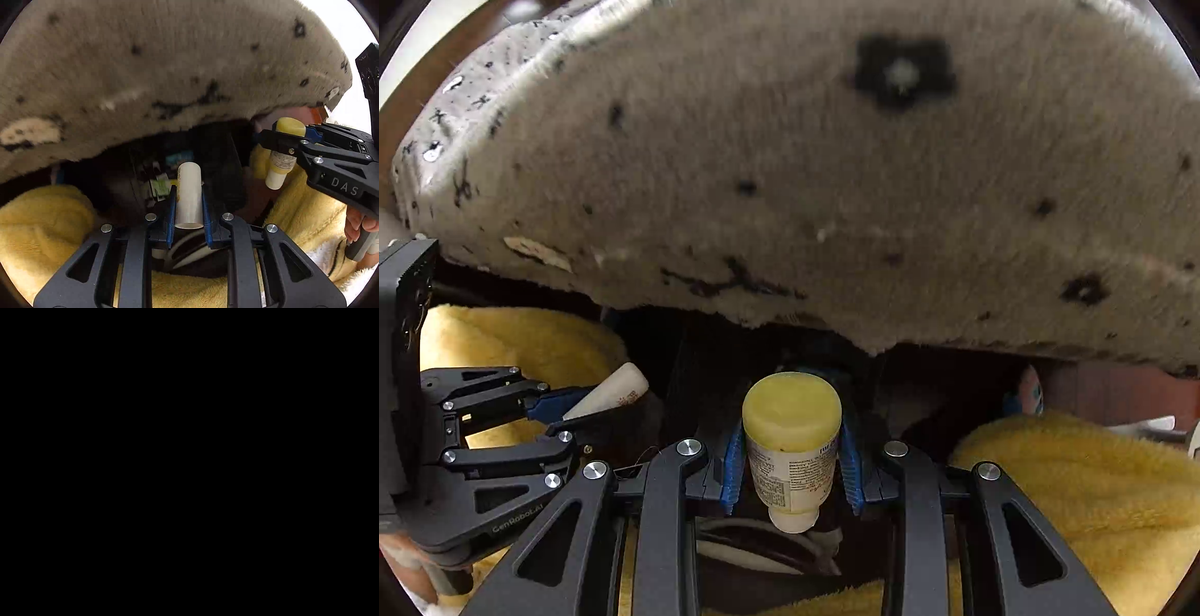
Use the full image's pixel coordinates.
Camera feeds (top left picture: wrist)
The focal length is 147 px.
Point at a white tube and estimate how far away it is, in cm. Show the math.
Pixel: (189, 194)
Opposite edges: (176, 195), (201, 195)
Apparent size = 201 - 176 = 25 px
Real size ~ 1.8 cm
Distance = focal length * real size / apparent size = 147 * 1.8 / 25 = 10.6 cm
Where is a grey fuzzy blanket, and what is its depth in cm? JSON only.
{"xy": [142, 71], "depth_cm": 9.0}
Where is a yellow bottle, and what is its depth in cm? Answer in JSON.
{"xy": [283, 161], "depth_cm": 12.1}
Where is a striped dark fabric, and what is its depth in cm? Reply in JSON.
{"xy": [189, 251], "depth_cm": 27.5}
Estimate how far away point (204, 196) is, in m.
0.10
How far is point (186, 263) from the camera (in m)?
0.25
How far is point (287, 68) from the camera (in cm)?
12.6
